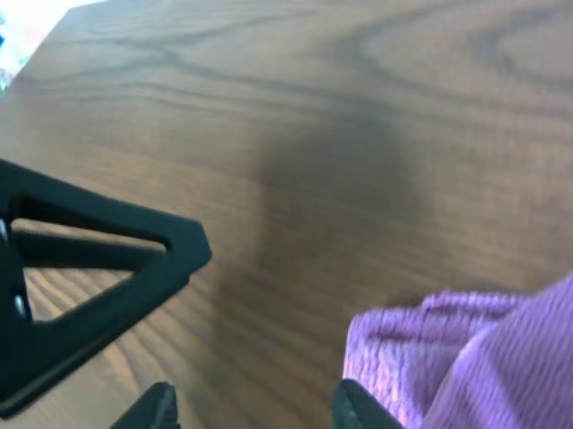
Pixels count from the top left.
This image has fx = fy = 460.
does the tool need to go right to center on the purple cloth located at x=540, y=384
Yes.

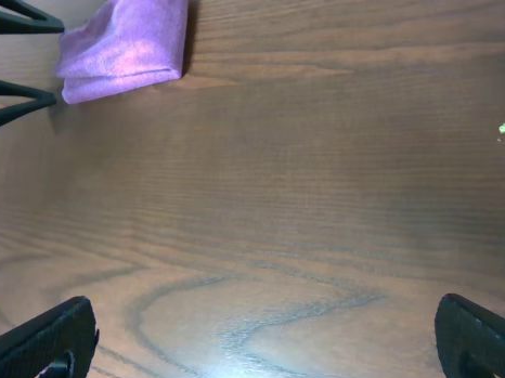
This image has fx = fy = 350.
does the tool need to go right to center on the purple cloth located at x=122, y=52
No.

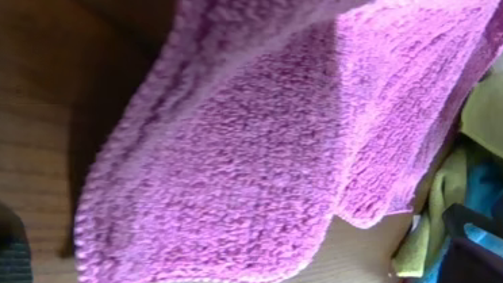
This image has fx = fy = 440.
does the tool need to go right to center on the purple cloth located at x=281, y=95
Yes.

